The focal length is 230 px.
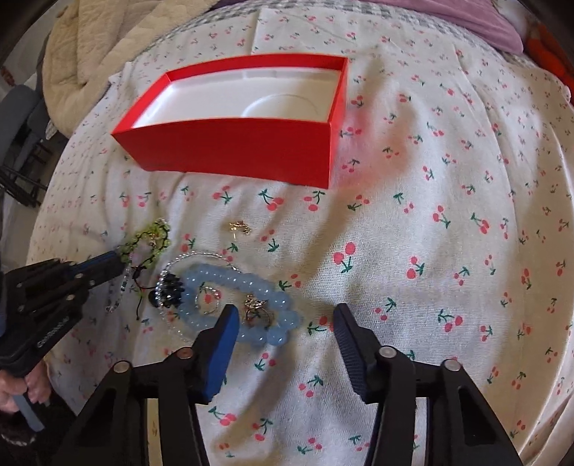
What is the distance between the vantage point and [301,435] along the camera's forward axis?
0.088m

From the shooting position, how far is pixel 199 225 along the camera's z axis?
15.2cm

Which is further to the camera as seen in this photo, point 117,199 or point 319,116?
point 117,199

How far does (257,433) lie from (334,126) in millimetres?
181

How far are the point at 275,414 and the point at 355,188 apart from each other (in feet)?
0.475

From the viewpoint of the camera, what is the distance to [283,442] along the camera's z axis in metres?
0.088

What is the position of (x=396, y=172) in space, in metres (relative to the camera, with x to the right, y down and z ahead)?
(0.071, -0.041, 0.134)

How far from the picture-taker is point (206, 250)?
146 millimetres

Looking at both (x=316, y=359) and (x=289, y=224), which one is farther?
(x=289, y=224)

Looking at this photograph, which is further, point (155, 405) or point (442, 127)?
point (442, 127)

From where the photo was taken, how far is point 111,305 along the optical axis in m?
0.142

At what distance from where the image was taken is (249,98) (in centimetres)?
14.8

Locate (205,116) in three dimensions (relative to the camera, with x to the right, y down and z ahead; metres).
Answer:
(-0.061, -0.088, 0.147)

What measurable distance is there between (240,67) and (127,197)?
0.507 feet

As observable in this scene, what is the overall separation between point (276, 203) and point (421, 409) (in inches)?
6.29

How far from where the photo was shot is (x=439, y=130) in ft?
0.489

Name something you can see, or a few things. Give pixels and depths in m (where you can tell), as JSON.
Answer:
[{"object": "pale blue bead bracelet", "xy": [248, 305]}, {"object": "small gold earring", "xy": [239, 227], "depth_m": 0.146}, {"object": "chair", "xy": [16, 120]}, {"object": "beige quilt", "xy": [100, 46]}]

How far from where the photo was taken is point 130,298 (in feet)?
0.467
